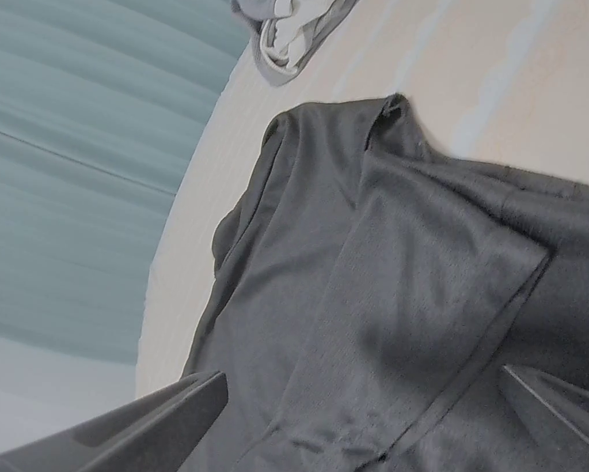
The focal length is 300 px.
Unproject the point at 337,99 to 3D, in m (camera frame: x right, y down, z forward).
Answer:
(0.034, -0.116, 0.240)

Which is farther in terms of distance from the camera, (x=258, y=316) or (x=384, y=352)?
(x=258, y=316)

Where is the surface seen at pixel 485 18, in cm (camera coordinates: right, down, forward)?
(10.1, -12.3, 12.0)

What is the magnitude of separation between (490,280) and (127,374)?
265.8 cm

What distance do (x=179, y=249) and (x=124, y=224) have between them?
110.4cm

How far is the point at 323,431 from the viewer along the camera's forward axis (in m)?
0.138

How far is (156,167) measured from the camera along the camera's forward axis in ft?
5.100

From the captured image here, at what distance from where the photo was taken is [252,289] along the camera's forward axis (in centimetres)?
25.9

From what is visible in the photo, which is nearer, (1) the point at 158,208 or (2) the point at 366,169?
(2) the point at 366,169

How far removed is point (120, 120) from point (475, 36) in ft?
5.421

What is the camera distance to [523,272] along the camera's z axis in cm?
7.9

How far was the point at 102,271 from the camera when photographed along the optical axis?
1732 mm

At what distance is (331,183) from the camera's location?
7.67 inches

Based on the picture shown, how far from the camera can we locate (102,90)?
1265 millimetres

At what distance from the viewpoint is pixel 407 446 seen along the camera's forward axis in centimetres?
9.6

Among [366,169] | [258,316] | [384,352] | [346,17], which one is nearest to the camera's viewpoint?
[384,352]

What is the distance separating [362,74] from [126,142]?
5.145 ft

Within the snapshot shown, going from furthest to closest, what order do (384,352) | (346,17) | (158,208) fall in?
(158,208)
(346,17)
(384,352)

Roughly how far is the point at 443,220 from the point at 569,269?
51mm

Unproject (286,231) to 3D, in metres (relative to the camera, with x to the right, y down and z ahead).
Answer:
(-0.006, -0.003, 0.233)

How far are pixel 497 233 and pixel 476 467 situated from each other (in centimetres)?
8.2

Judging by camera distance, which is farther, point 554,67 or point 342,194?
point 342,194

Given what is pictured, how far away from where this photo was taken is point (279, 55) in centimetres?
34.3
